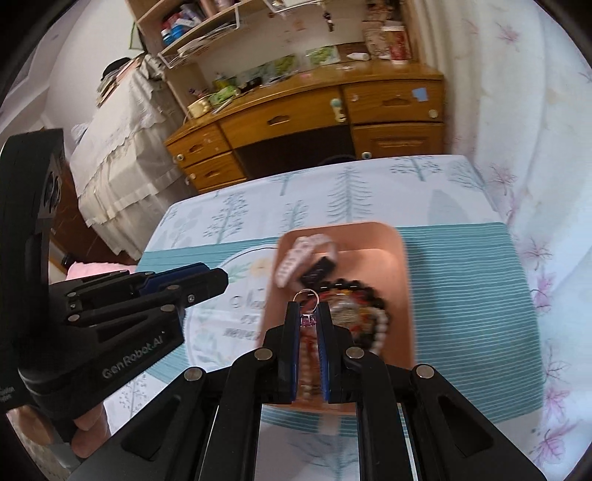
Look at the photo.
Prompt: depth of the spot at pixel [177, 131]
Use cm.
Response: 87.4 cm.

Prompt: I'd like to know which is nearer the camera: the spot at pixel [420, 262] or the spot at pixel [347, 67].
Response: The spot at pixel [420, 262].

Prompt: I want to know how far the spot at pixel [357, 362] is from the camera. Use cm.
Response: 6.8 cm.

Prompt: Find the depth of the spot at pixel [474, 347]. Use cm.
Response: 15.6 cm.

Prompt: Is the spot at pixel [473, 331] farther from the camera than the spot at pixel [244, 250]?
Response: No.

